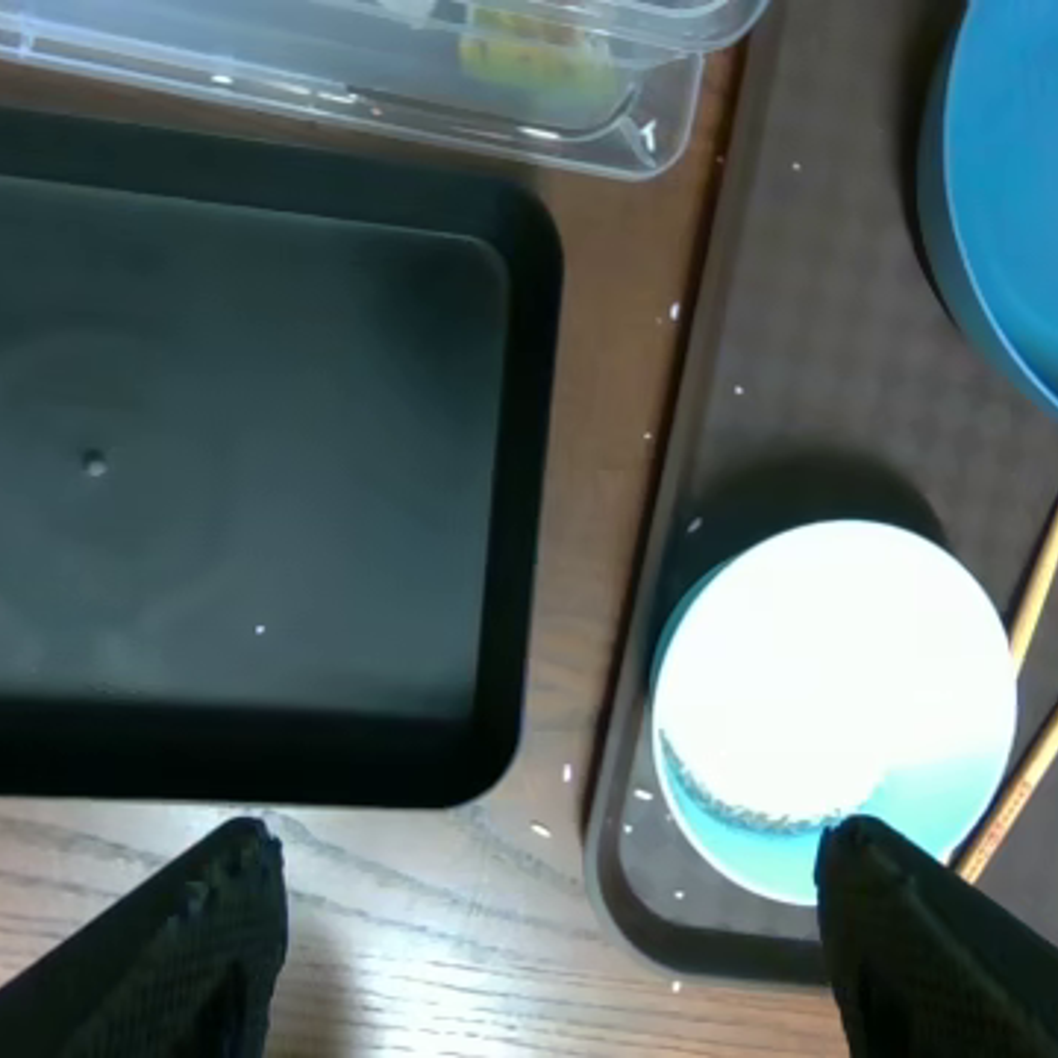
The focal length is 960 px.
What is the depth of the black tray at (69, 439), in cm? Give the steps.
Physical span ≈ 19.5 cm
Edge pixels: (63, 795), (80, 123)
Apparent span = √((80 − 63)² + (795 − 123)²) = 672 px
Distance from the camera = focal length × physical span ÷ apparent span = 960 × 19.5 ÷ 672 = 27.9 cm
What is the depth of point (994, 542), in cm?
34.9
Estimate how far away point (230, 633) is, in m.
0.305
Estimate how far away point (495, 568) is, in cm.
31.6
